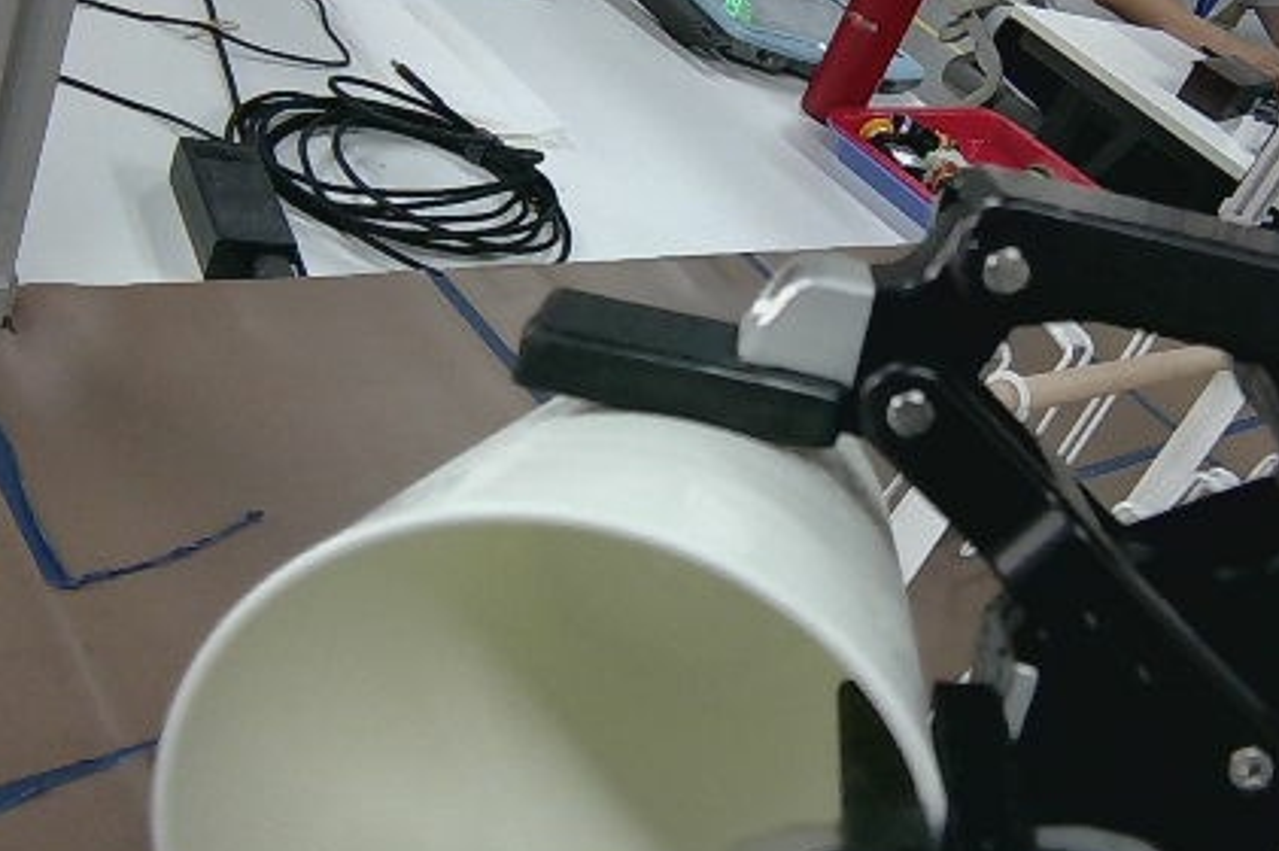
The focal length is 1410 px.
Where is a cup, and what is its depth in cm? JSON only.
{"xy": [557, 676], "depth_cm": 18.4}
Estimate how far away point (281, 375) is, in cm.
61.7
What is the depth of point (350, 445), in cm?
60.0
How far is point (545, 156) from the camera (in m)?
1.073
